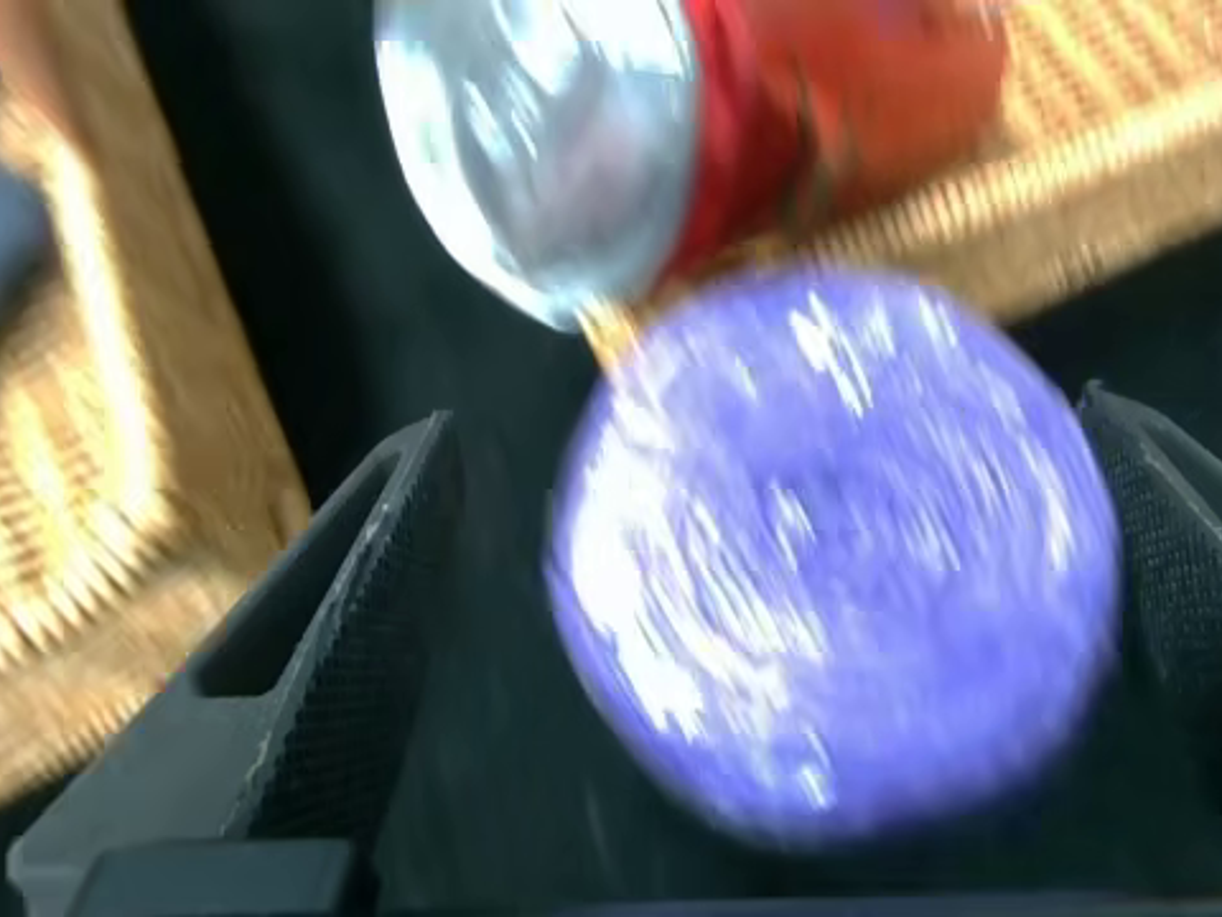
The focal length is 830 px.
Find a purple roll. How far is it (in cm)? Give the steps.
Location: (831, 569)
Edge pixels: (723, 286), (936, 818)
Size in the image = sqrt((936 - 723)^2 + (818 - 286)^2) = 573 px
True size: about 6.2 cm
Distance = focal length * true size / size in the image = 830 * 6.2 / 573 = 9.0 cm
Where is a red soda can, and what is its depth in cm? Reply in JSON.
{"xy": [627, 131], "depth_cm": 10.0}
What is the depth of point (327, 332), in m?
0.22
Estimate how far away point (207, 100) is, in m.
0.25
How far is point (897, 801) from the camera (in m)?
0.08
